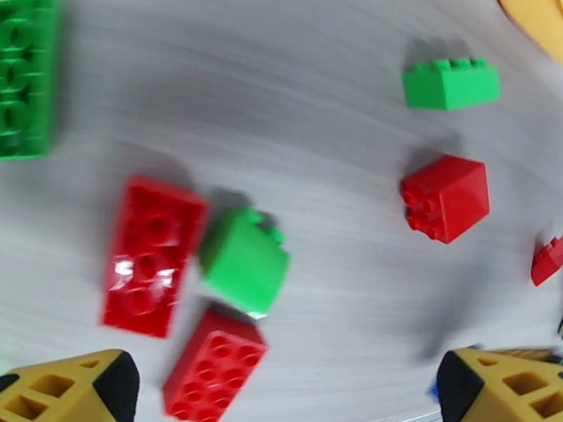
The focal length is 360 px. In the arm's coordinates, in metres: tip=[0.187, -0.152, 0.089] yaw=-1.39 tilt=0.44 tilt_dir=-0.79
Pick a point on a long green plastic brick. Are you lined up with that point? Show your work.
Long green plastic brick: pixel (24, 24)
Spot straight below the gripper: (232, 300)
Error right in the image ≈ -0.079 m
Error up in the image ≈ 0.113 m
Image right, in the arm's axes = (cos(yaw), sin(yaw)) = (cos(-1.39), sin(-1.39)) = (0.180, -0.984)
Image up, in the arm's axes = (-sin(yaw), cos(yaw)) = (0.984, 0.180)
Move = error right × image right + error up × image up = -0.079 × (0.180, -0.984) + 0.113 × (0.984, 0.180) = (0.097, 0.098) m
Goal = tip + move = (0.187, -0.152) + (0.097, 0.098) = (0.284, -0.054) m
Length of the move = √(0.097² + 0.098²) = 0.138 m
Lined up (within 0.02 m)? 0.138 ≥ 0.02, so no
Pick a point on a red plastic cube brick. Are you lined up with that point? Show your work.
Red plastic cube brick: pixel (226, 347)
Spot straight below the gripper: (232, 300)
Error right in the image ≈ -0.001 m
Error up in the image ≈ -0.032 m
Image right, in the arm's axes = (cos(yaw), sin(yaw)) = (cos(-1.39), sin(-1.39)) = (0.180, -0.984)
Image up, in the arm's axes = (-sin(yaw), cos(yaw)) = (0.984, 0.180)
Move = error right × image right + error up × image up = -0.001 × (0.180, -0.984) + (-0.032) × (0.984, 0.180) = (-0.032, -0.005) m
Goal = tip + move = (0.187, -0.152) + (-0.032, -0.005) = (0.155, -0.157) m
Length of the move = √((-0.032)² + (-0.005)²) = 0.032 m
Lined up (within 0.02 m)? 0.032 ≥ 0.02, so no
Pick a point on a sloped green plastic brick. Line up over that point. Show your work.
Sloped green plastic brick: pixel (242, 257)
Spot straight below the gripper: (232, 300)
Error right in the image ≈ 0.006 m
Error up in the image ≈ 0.017 m
Image right, in the arm's axes = (cos(yaw), sin(yaw)) = (cos(-1.39), sin(-1.39)) = (0.180, -0.984)
Image up, in the arm's axes = (-sin(yaw), cos(yaw)) = (0.984, 0.180)
Move = error right × image right + error up × image up = 0.006 × (0.180, -0.984) + 0.017 × (0.984, 0.180) = (0.018, -0.003) m
Goal = tip + move = (0.187, -0.152) + (0.018, -0.003) = (0.205, -0.155) m
Length of the move = √(0.018² + (-0.003)²) = 0.018 m
Lined up before the move (within 0.02 m)? 0.018 < 0.02, so yes
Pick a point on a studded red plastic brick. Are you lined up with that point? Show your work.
Studded red plastic brick: pixel (162, 219)
Spot straight below the gripper: (232, 300)
Error right in the image ≈ -0.024 m
Error up in the image ≈ 0.033 m
Image right, in the arm's axes = (cos(yaw), sin(yaw)) = (cos(-1.39), sin(-1.39)) = (0.180, -0.984)
Image up, in the arm's axes = (-sin(yaw), cos(yaw)) = (0.984, 0.180)
Move = error right × image right + error up × image up = -0.024 × (0.180, -0.984) + 0.033 × (0.984, 0.180) = (0.028, 0.030) m
Goal = tip + move = (0.187, -0.152) + (0.028, 0.030) = (0.215, -0.122) m
Length of the move = √(0.028² + 0.030²) = 0.041 m
Lined up (within 0.02 m)? 0.041 ≥ 0.02, so no
